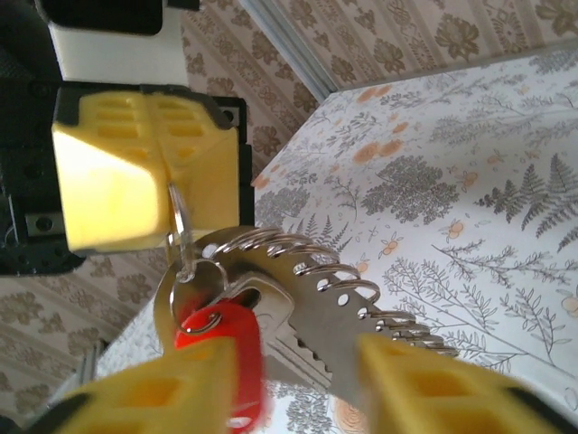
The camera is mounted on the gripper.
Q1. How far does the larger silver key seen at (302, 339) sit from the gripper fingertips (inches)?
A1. 0.7 in.

